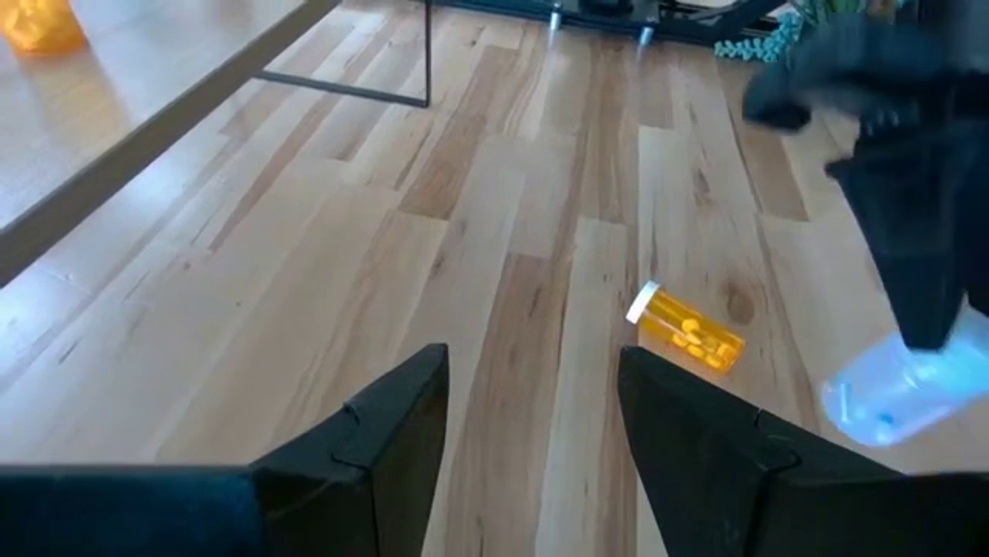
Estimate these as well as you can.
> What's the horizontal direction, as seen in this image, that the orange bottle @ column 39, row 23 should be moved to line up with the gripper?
right
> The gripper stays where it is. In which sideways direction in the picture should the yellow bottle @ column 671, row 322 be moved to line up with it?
left
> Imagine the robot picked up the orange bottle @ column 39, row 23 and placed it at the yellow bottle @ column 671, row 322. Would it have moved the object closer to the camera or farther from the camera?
farther
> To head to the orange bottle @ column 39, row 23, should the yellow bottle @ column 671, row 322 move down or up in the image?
up
